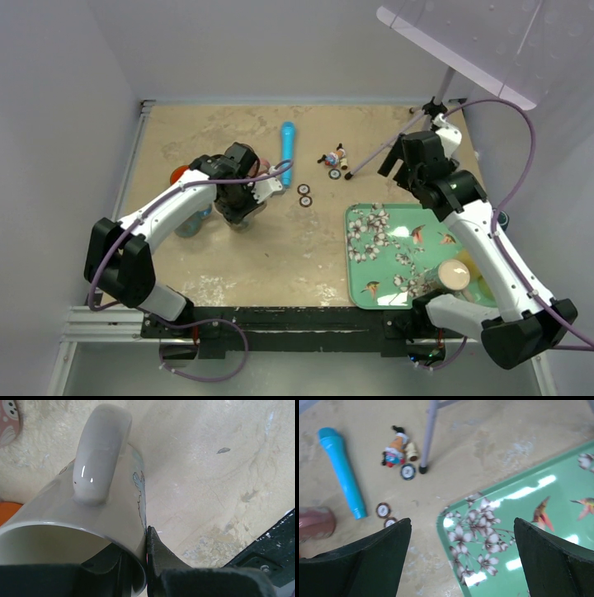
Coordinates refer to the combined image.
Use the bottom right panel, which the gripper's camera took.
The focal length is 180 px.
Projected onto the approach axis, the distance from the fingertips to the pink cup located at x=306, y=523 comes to 5.2 in.
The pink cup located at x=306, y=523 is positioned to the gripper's left.
